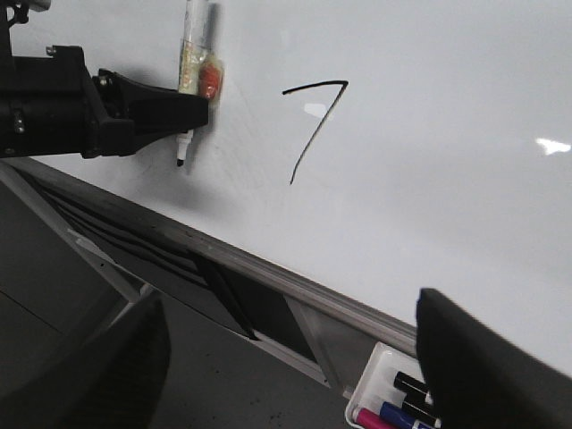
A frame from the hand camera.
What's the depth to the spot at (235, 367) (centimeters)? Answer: 123.8 cm
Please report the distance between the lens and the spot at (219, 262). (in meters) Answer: 0.374 m
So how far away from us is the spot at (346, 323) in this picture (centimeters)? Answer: 31.2 cm
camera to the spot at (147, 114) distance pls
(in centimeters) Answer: 29.8 cm
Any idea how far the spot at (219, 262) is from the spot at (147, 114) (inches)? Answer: 5.5 in
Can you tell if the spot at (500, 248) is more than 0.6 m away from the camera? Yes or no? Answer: No
